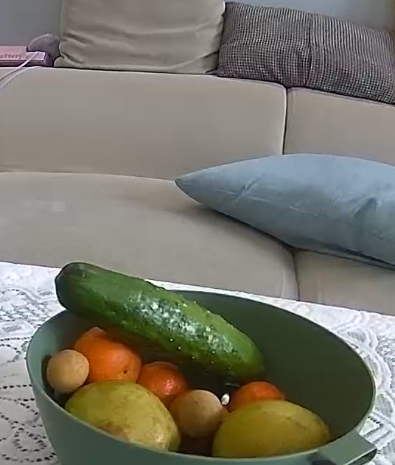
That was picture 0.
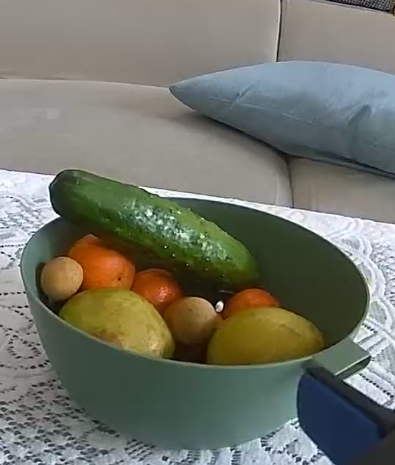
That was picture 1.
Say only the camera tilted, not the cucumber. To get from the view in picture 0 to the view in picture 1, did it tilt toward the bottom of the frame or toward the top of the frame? Toward the bottom of the frame
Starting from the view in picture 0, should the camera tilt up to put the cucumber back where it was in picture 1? No
